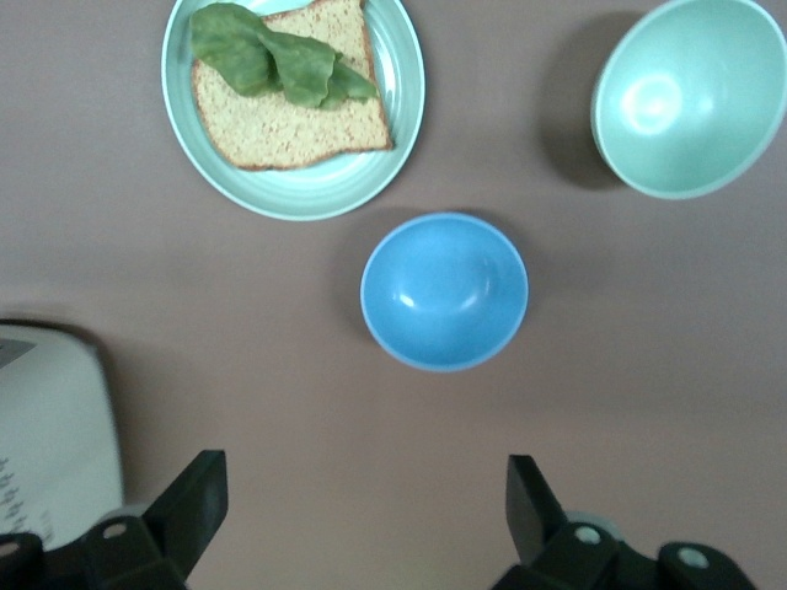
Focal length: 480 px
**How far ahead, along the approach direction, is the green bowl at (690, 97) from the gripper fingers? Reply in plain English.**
Counting only the direction the gripper points, the green bowl at (690, 97) is ahead of the jaw tips by 22.7 centimeters.

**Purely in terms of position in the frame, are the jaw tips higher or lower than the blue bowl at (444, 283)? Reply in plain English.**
The jaw tips are lower in the frame.

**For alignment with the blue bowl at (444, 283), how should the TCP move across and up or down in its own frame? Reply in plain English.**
Aligning the claw with the blue bowl at (444, 283) in the end effector's frame takes 5.2 centimeters right and 5.4 centimeters up.

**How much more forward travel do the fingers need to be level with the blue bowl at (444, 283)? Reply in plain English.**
The approach depth from the fingertips to the blue bowl at (444, 283) is about 27.1 centimeters.

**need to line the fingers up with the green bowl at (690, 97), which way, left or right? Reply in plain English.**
With respect to the fingers, the green bowl at (690, 97) is located on the right.

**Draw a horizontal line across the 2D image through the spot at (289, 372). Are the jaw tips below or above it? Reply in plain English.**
The jaw tips appear below the spot at (289, 372) in the 2D image.

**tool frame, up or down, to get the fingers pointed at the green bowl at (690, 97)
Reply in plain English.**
In the end effector's frame, pointing straight at the green bowl at (690, 97) requires the gripper to move up.

